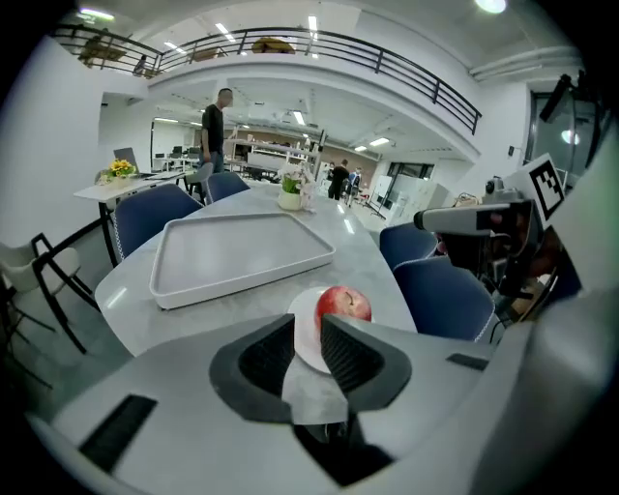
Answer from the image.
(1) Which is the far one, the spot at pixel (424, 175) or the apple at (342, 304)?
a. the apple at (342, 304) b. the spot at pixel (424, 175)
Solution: b
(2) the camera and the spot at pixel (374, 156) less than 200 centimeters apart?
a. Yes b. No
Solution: b
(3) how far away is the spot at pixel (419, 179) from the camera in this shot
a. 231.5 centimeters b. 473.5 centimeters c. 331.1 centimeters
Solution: c
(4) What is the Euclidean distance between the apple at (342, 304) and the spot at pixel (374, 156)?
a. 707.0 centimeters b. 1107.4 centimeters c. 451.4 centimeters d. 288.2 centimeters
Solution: a
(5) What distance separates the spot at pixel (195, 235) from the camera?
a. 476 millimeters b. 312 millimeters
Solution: b
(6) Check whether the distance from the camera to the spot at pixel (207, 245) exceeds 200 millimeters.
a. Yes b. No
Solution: a
